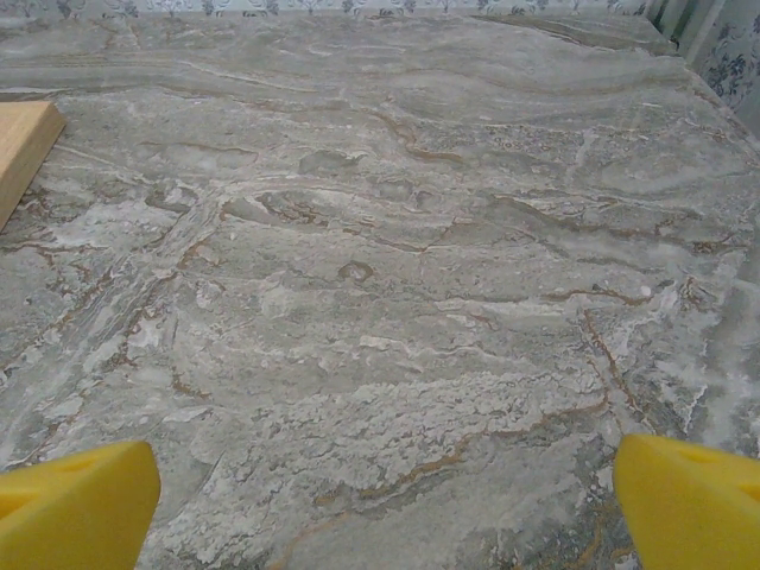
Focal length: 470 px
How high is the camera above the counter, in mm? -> The camera is at 155 mm.
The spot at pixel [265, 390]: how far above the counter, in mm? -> It's 0 mm up.
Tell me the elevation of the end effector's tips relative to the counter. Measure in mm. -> The tips are 60 mm up.
